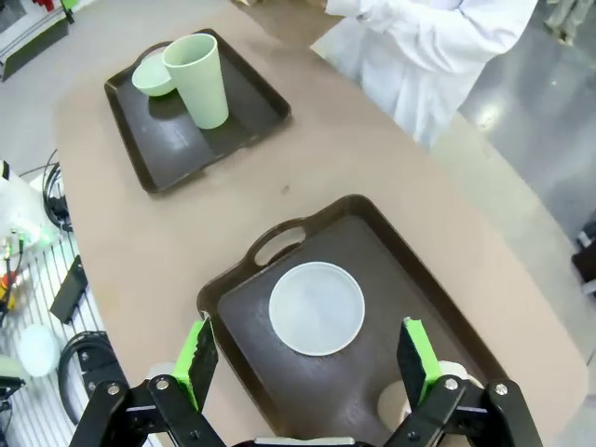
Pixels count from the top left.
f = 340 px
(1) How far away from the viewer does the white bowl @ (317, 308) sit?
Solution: Approx. 407 millimetres
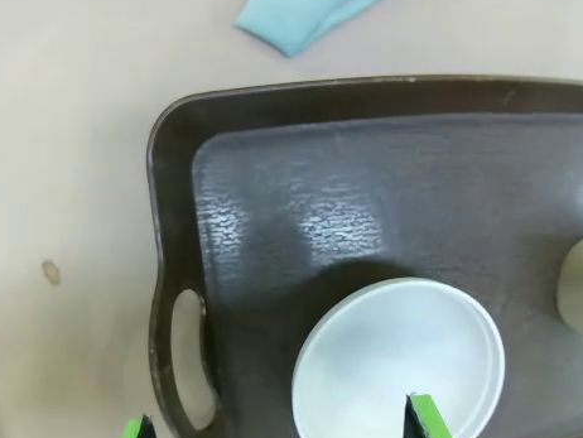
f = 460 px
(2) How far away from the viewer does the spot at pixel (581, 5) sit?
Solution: Approx. 271 millimetres
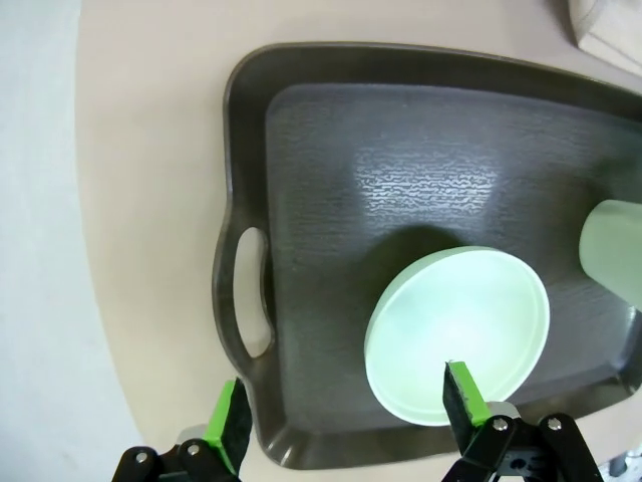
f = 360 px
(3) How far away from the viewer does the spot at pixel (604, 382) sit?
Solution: Approx. 272 millimetres
